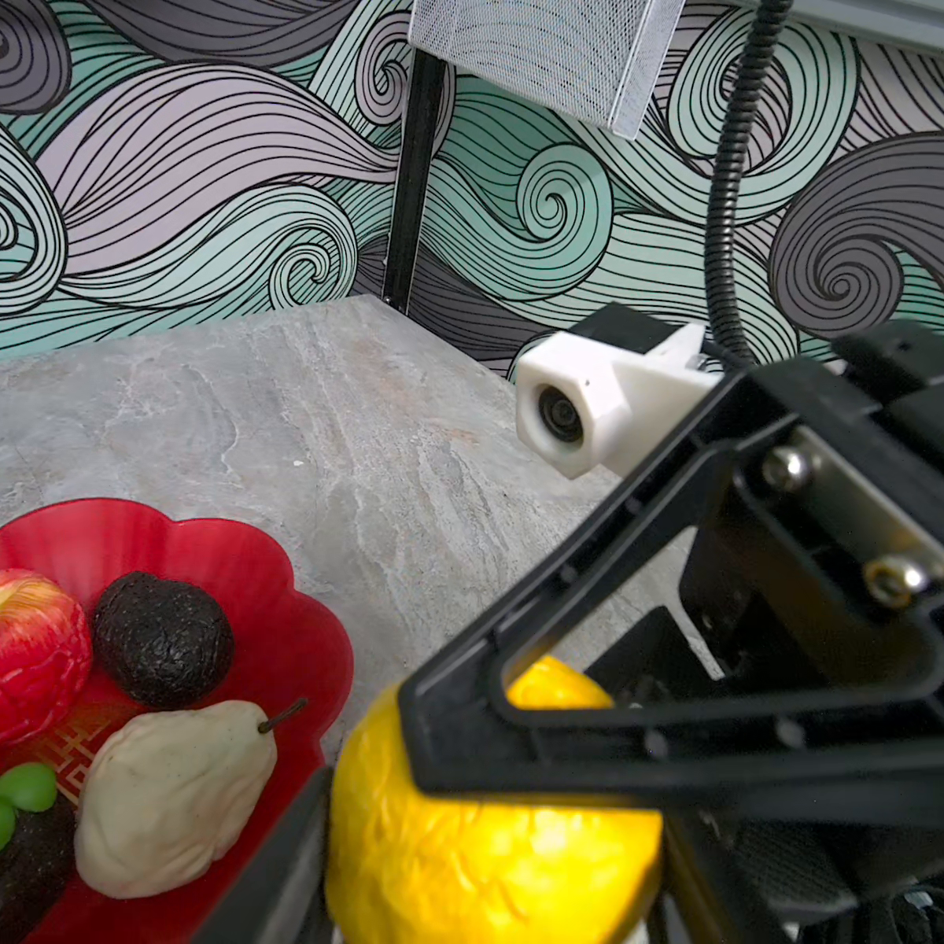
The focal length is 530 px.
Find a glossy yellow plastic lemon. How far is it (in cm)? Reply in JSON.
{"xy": [442, 870], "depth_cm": 6.6}
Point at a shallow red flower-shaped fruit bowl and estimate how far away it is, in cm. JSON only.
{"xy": [96, 539], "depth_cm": 31.4}
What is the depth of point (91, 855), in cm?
20.0
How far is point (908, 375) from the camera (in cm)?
8.5
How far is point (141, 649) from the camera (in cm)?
25.9
